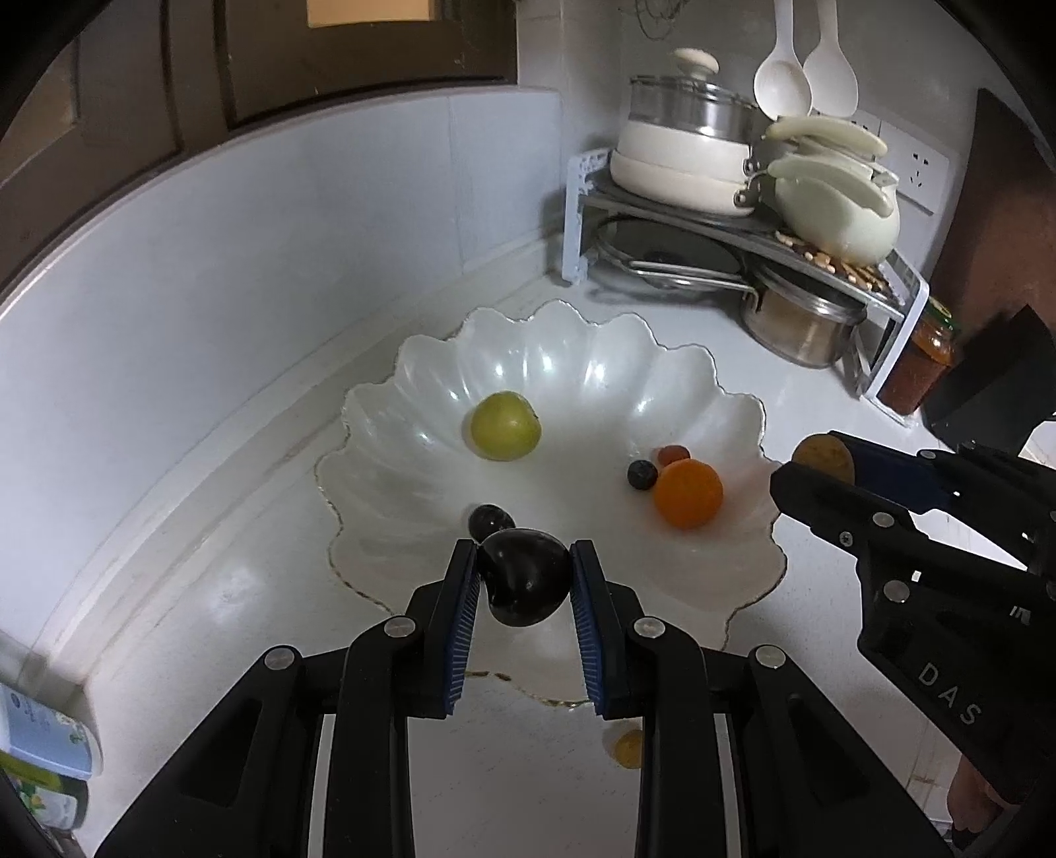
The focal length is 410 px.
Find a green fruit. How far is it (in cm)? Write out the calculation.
Location: (503, 427)
Edge pixels: (473, 442), (534, 412)
Apparent span = √((534 - 473)² + (442 - 412)²) = 68 px
True span ≈ 4.5 cm
Depth = focal length · true span / apparent span = 410 · 4.5 / 68 = 27.1 cm
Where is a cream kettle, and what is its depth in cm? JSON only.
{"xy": [812, 180], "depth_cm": 25.8}
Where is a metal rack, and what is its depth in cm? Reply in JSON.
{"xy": [588, 189], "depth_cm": 38.3}
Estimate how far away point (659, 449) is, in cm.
29.3
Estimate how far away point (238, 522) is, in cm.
26.4
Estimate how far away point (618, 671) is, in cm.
6.8
